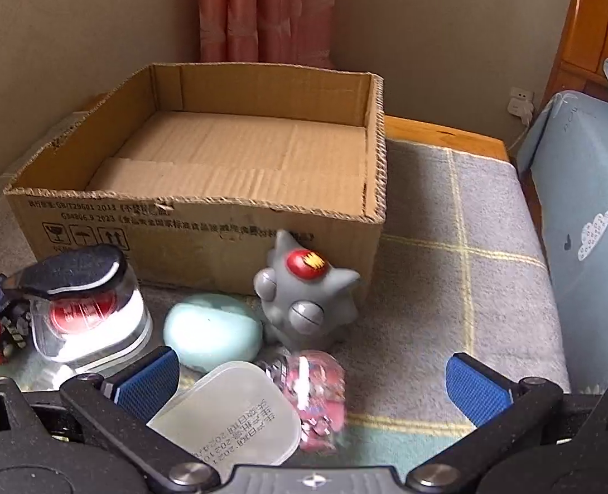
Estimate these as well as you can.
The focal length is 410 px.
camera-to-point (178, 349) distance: 0.228 metres.
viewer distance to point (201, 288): 0.275 metres.
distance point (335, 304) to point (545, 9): 1.371 metres.
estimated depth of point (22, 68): 0.383 metres.
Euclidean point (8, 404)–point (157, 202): 0.169 metres.
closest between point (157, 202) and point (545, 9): Point (157, 202).
